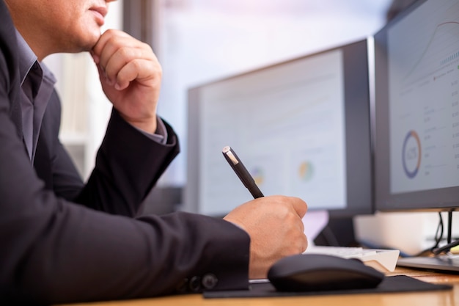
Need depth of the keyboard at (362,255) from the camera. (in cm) 112.2 centimetres
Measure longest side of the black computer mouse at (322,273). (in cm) 12.0 centimetres
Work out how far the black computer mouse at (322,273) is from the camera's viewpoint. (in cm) 92.5 centimetres
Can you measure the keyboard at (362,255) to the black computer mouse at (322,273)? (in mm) 209 millimetres
